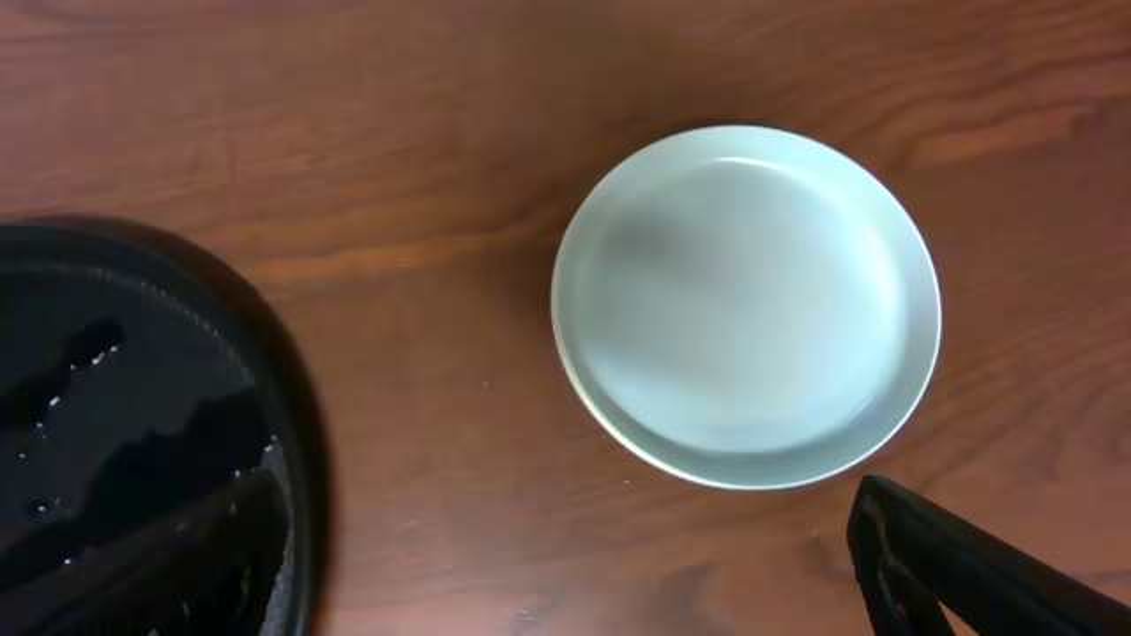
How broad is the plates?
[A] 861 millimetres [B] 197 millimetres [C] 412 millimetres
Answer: [B]
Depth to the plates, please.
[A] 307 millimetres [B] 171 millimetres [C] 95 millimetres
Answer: [A]
